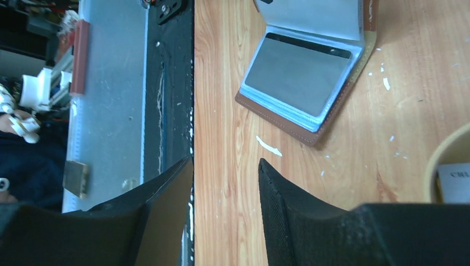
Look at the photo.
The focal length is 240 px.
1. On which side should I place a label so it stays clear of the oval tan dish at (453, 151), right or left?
Left.
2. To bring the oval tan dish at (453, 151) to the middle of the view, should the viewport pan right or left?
Right.
